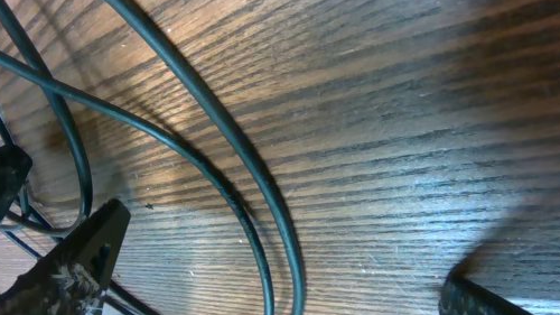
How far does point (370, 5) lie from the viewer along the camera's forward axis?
0.227 ft

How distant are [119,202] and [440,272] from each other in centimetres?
11.1

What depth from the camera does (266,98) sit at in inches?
3.56

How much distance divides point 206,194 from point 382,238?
0.058 metres

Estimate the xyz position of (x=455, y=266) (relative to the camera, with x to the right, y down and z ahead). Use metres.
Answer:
(0.045, 0.028, 0.093)

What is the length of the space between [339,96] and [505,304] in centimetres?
5.5

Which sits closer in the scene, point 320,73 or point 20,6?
point 320,73

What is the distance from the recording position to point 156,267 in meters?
0.166

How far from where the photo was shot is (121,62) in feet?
0.345

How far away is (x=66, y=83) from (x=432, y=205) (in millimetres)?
120

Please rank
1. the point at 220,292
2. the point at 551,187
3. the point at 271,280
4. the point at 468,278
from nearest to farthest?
1. the point at 551,187
2. the point at 468,278
3. the point at 271,280
4. the point at 220,292

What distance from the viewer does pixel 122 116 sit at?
0.113 meters

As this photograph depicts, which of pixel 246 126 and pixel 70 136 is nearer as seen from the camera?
pixel 246 126

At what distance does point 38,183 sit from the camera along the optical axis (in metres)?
0.173

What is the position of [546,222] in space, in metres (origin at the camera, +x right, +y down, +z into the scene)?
(0.056, 0.014, 0.077)

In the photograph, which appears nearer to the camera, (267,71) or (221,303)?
(267,71)

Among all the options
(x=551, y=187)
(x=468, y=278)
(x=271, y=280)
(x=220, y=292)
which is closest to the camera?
(x=551, y=187)

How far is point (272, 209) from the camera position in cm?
10.8

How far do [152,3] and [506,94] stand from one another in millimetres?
81

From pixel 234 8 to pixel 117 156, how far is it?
7.9cm

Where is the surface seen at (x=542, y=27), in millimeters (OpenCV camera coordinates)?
(43, -21, 60)

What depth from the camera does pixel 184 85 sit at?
10.0 centimetres

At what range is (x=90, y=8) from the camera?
0.099 m
